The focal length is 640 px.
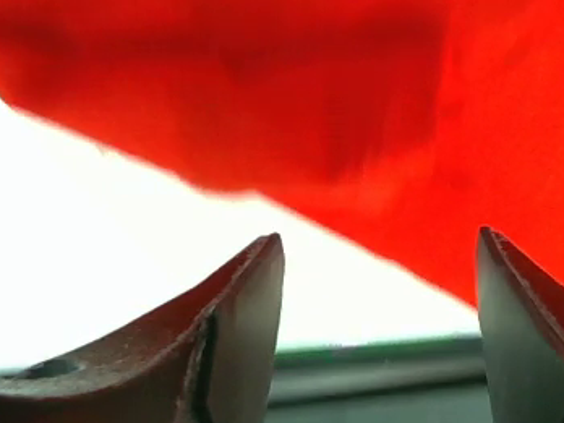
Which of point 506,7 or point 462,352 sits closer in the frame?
point 506,7

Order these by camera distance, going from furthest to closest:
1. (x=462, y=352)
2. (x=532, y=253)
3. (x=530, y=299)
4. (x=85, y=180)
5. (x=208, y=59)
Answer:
(x=462, y=352) → (x=532, y=253) → (x=85, y=180) → (x=208, y=59) → (x=530, y=299)

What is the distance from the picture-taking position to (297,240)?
0.235 meters

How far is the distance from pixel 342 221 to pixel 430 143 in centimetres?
4.2

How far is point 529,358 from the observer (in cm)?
9.2

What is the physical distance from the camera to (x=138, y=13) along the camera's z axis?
0.185 m

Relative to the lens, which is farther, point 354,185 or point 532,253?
point 532,253

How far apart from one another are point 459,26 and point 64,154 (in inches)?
5.17

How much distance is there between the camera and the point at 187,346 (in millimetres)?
88

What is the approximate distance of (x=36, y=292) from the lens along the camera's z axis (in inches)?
9.27

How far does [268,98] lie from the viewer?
0.659 feet

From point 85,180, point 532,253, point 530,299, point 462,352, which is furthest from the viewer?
point 462,352

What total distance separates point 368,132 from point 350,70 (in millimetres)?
23

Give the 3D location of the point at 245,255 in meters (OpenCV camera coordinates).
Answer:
(-0.007, 0.009, 0.134)

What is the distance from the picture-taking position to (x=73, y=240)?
22.6cm

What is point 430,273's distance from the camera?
24.8 cm

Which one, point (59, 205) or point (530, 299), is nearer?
point (530, 299)

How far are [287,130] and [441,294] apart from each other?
3.96 inches

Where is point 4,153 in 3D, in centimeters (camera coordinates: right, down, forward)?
(-8.4, -1.8, 20.7)

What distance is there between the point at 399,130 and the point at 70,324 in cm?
13.7

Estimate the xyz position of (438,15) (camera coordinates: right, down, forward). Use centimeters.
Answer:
(4.9, -6.2, 19.4)

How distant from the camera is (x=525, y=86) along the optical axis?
210mm

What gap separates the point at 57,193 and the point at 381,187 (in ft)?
0.350
